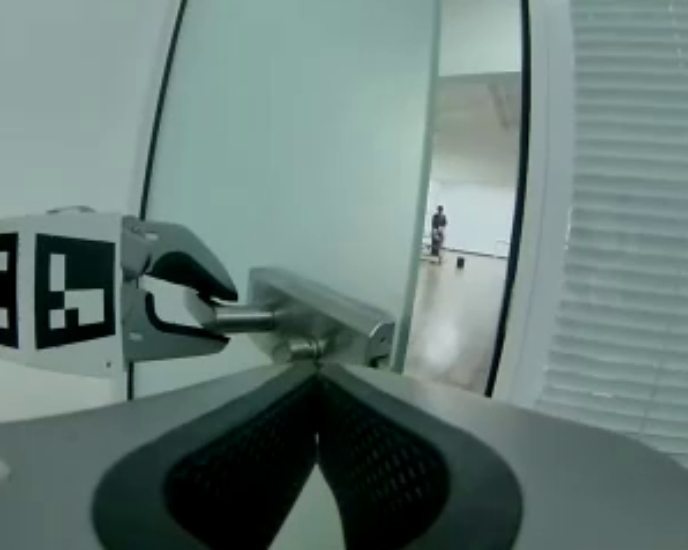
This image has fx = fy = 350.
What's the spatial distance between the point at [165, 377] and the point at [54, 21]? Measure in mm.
Measured point to point, the point at [165, 377] and the point at [54, 21] are 980 mm apart.

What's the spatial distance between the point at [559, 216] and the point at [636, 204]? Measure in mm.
Measured point to point, the point at [559, 216] and the point at [636, 204] are 91 mm apart.

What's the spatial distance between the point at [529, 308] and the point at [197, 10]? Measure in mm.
Measured point to point, the point at [529, 308] and the point at [197, 10] are 996 mm apart.

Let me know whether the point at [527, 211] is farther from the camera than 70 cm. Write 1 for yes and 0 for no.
0

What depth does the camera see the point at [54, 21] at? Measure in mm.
Seen from the camera, the point at [54, 21] lies at a depth of 588 mm.

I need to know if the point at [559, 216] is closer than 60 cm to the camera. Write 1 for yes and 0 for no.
1

